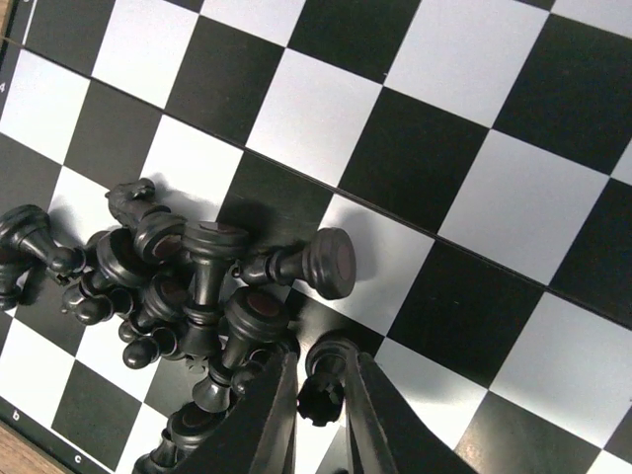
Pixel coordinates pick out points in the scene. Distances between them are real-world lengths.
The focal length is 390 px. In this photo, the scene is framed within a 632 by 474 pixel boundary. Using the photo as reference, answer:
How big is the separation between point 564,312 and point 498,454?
45 mm

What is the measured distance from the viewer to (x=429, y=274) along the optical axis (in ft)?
0.357

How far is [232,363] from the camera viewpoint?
0.371 feet

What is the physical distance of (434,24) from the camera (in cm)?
10.4

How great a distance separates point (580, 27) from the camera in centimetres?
9.6

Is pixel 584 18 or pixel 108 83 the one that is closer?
pixel 584 18

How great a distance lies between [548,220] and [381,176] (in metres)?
0.045

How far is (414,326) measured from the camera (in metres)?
0.111

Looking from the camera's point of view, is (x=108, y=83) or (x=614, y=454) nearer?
(x=614, y=454)

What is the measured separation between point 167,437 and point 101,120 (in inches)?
4.28

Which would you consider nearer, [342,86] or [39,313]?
[342,86]

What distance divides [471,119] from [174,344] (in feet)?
0.361

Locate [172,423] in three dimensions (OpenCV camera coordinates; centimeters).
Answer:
(-4.3, 5.7, 11.7)

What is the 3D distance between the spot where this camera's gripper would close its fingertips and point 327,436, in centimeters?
3.7

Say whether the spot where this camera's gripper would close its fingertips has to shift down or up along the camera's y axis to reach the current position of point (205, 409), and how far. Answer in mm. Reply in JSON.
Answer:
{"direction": "down", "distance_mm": 18}

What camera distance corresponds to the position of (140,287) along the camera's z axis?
0.118 meters

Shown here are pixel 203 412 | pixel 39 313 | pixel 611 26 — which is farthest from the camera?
pixel 39 313

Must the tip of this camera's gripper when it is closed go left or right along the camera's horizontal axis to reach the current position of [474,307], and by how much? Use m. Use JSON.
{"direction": "right", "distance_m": 0.043}

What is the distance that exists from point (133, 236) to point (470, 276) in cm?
10.0

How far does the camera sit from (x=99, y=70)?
131mm

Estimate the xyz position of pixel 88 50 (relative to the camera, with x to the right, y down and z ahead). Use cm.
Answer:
(-7.8, -6.4, 13.1)

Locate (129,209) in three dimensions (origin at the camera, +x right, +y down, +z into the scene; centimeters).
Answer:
(-5.8, -0.8, 12.0)

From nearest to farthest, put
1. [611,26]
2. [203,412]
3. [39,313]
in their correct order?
[611,26] < [203,412] < [39,313]

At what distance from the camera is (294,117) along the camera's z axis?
0.115 meters

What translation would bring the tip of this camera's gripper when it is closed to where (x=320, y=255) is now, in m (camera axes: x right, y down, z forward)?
(0.000, -0.030, 0.005)

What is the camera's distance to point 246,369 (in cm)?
10.2
